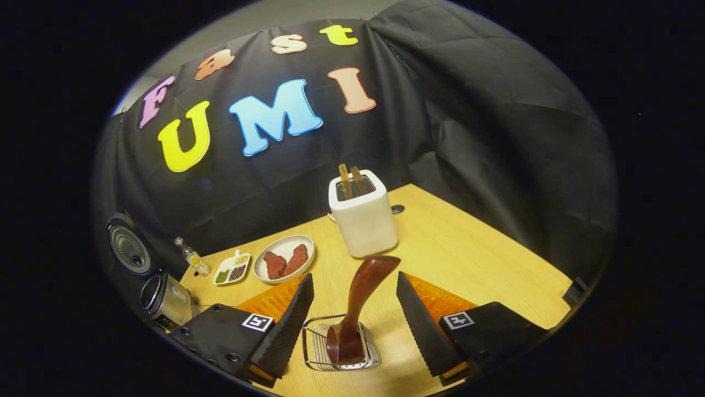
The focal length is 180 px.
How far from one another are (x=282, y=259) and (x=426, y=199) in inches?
19.10

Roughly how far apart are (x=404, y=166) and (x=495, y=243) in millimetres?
677

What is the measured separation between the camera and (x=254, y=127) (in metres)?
0.613

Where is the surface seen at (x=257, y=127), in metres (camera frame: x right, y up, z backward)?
(-0.415, 0.369, -0.619)

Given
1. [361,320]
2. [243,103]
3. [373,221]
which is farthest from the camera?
[243,103]

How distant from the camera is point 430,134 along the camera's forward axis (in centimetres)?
79.5

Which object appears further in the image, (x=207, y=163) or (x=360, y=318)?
(x=207, y=163)

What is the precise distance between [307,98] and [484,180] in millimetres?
895

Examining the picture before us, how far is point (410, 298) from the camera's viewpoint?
10.3 cm

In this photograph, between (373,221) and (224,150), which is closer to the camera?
(373,221)

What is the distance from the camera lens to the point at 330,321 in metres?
0.248

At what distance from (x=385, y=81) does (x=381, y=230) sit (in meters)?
0.863

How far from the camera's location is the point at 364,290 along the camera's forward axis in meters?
0.132

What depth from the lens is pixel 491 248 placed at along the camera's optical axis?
27.1cm

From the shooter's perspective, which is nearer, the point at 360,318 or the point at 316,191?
the point at 360,318

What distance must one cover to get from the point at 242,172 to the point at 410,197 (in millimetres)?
695

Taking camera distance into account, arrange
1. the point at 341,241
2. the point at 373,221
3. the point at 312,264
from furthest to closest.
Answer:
the point at 341,241, the point at 312,264, the point at 373,221

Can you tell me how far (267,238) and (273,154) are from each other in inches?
15.68

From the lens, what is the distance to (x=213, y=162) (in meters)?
0.579

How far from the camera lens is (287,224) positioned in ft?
2.605

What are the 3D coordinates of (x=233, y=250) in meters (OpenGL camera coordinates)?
(-0.500, -0.229, -0.590)

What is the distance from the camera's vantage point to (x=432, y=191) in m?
0.838

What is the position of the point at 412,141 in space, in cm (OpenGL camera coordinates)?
(29.8, 34.5, -81.4)
